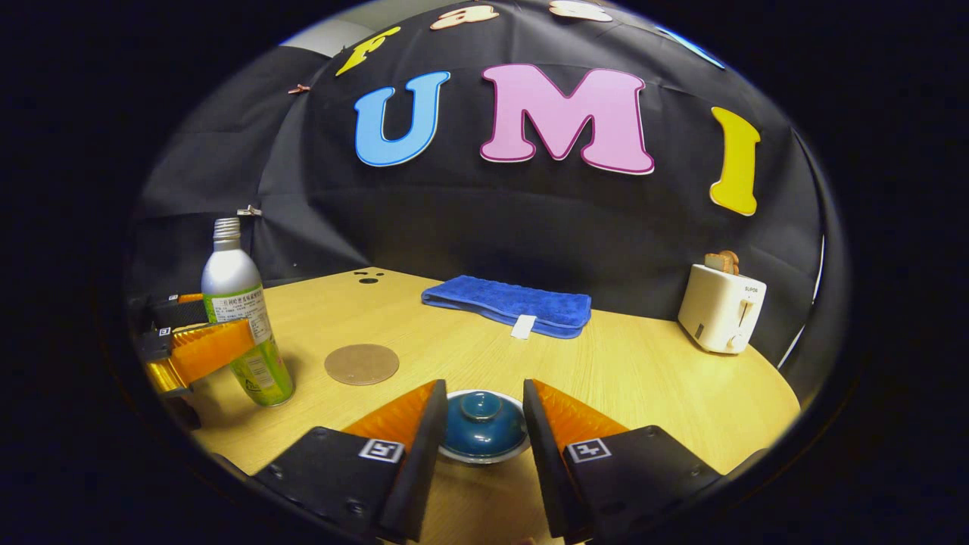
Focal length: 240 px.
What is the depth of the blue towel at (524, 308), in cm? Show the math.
True size ≈ 34.2 cm
Opposite edges: (423, 292), (589, 319)
Size in pixels = √((589 - 423)² + (319 - 292)²) = 168 px
Depth = focal length × true size / size in pixels = 240 × 34.2 / 168 = 48.9 cm
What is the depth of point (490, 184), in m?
0.504
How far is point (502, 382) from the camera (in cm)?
26.4
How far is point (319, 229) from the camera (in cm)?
72.4
